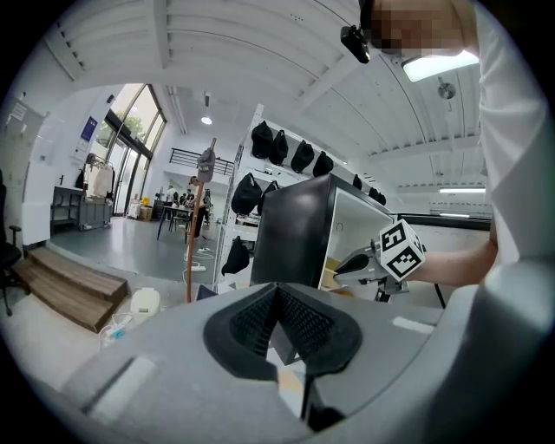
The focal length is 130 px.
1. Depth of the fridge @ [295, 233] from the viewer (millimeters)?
Close to 306 mm.
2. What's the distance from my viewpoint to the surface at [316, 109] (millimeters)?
Approximately 1601 mm.
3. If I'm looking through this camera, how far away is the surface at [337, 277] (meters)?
Around 0.274 m.
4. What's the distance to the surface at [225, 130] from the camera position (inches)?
189.4 in, roughly.
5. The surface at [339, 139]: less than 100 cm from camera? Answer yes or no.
no
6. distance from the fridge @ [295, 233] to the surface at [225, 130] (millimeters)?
Approximately 6353 mm.
